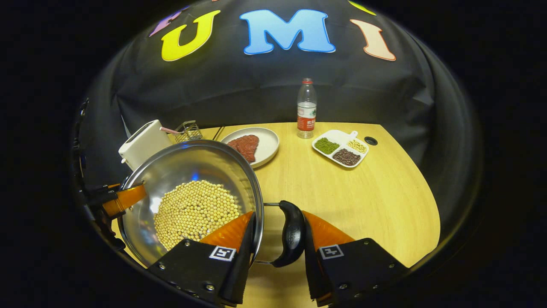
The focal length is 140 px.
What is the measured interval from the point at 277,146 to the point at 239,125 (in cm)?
27.8

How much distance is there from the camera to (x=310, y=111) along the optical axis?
39.0cm

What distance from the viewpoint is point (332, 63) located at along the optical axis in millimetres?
362

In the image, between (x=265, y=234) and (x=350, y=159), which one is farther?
(x=350, y=159)

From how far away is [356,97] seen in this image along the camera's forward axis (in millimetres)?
430

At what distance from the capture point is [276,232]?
23.0cm

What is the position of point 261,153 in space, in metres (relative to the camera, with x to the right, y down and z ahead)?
(-0.040, -0.013, 0.417)

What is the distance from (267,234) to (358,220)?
7.50 inches

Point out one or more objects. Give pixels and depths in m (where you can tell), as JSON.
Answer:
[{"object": "water bottle", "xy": [306, 109]}, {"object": "wooden worktop", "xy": [342, 188], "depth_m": 0.291}]

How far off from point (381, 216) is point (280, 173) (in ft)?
0.935

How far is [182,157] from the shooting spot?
8.24 inches

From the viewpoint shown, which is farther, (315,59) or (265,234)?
(315,59)

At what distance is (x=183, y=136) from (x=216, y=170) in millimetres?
370

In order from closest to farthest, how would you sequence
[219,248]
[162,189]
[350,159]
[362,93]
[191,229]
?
[219,248] → [191,229] → [162,189] → [350,159] → [362,93]

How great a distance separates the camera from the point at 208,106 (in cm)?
51.8

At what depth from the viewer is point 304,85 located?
35.4 centimetres

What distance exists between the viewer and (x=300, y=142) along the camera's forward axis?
45.0 centimetres

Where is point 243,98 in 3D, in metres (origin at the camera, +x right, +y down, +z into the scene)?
(-0.124, -0.269, 0.501)
